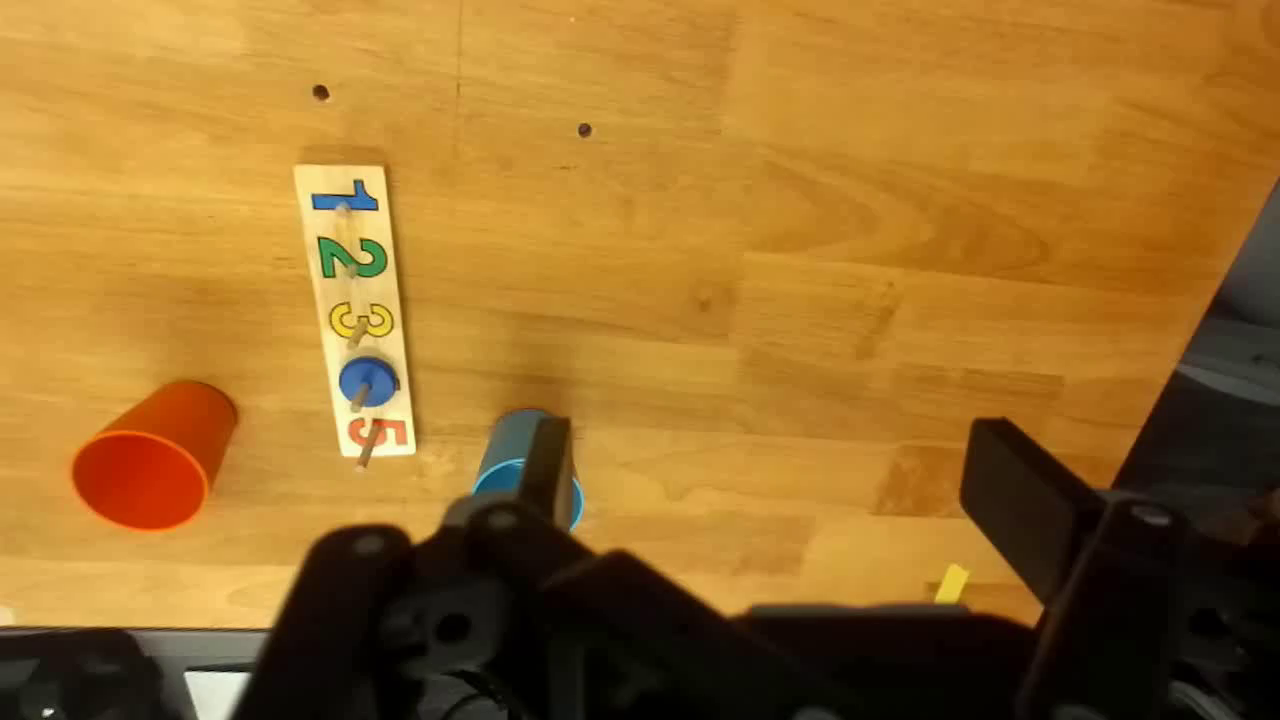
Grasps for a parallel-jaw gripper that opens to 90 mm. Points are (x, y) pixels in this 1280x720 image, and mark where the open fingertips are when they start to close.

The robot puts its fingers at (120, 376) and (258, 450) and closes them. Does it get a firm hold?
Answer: No

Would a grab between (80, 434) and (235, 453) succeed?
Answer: Yes

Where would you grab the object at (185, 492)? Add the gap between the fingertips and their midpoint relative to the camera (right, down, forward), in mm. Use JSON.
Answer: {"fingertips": [[90, 418], [226, 492]], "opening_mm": 90, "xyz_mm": [-311, 61, 475]}

